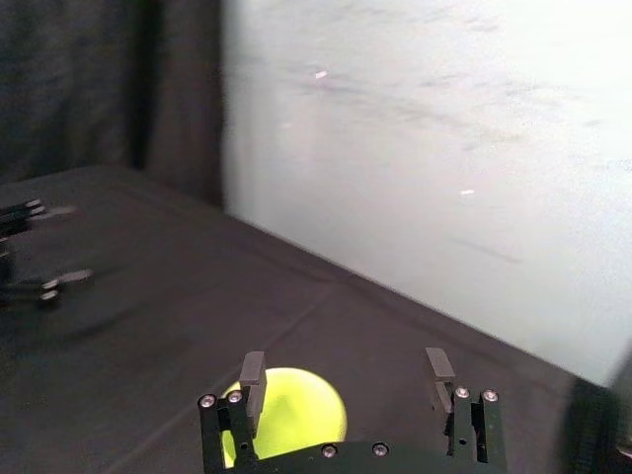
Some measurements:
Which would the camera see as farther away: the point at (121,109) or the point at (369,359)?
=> point at (121,109)
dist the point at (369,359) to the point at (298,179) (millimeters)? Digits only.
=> 565
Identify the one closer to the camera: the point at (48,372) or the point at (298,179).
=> point at (48,372)
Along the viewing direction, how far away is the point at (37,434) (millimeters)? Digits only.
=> 287
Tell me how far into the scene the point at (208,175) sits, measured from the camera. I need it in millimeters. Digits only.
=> 835
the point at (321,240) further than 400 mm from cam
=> yes
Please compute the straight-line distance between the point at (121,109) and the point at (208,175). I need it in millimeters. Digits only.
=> 203
